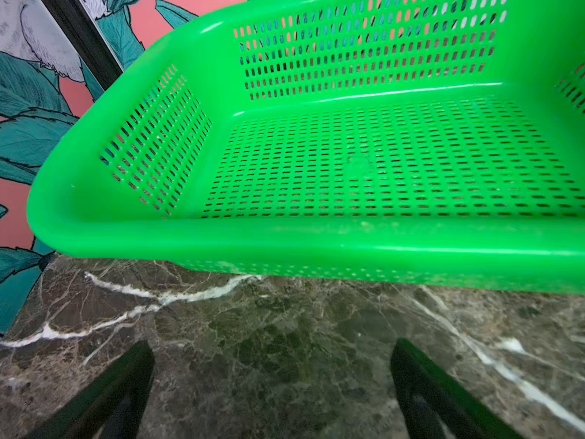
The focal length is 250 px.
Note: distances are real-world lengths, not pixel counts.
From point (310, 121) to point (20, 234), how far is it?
1.102ft

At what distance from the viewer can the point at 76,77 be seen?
0.322 meters

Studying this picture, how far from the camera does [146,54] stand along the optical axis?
0.670 ft

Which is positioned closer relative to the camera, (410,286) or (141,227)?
(141,227)

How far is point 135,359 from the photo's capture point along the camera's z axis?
8.1cm

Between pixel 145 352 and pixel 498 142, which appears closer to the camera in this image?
pixel 145 352

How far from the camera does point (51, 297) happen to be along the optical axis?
0.629ft

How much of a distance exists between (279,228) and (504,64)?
28.8cm

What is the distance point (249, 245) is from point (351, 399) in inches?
4.00

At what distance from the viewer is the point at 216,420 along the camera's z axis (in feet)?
0.439

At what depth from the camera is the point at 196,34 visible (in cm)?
23.5

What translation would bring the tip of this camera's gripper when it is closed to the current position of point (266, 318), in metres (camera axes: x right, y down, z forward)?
(-0.009, 0.012, 0.064)

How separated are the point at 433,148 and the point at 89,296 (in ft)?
1.003

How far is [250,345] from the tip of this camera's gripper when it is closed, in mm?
65

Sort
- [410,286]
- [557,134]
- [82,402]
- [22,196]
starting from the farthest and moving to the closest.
1. [22,196]
2. [557,134]
3. [410,286]
4. [82,402]

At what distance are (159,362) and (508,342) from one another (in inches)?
7.83

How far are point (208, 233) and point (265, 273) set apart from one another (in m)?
0.091

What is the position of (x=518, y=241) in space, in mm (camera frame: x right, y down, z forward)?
(61, 6, 74)

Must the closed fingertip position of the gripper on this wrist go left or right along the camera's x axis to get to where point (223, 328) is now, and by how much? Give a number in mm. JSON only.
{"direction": "left", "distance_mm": 37}

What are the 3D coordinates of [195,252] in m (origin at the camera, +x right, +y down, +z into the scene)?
(-0.037, 0.012, 0.091)

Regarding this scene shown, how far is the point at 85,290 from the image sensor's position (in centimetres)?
19.1

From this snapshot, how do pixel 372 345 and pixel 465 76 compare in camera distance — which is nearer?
pixel 372 345

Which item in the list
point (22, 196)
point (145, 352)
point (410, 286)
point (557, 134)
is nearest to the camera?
point (145, 352)

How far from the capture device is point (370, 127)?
24.4cm

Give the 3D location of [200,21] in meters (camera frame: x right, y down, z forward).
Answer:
(-0.094, -0.189, 0.238)

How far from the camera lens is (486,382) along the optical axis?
0.430 ft

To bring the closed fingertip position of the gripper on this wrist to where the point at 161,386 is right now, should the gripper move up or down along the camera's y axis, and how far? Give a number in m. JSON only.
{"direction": "down", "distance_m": 0.047}
